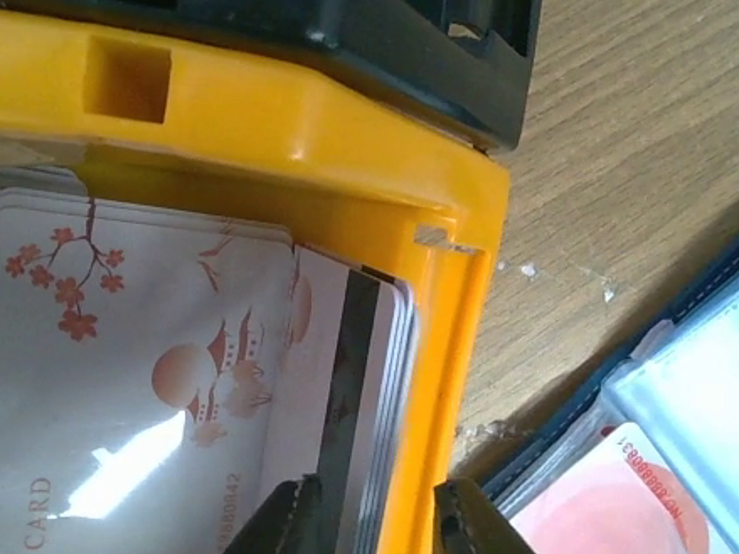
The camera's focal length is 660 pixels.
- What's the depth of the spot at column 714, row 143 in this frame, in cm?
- Roughly 15.7 cm from the viewpoint.
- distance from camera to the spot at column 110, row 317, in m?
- About 0.111 m from the camera.
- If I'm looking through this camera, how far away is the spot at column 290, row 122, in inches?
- 2.5 in from the camera.
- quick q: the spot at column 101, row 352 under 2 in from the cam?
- nope
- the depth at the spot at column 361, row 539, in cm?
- It's about 9.2 cm away.
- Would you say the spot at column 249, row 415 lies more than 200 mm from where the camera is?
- nope
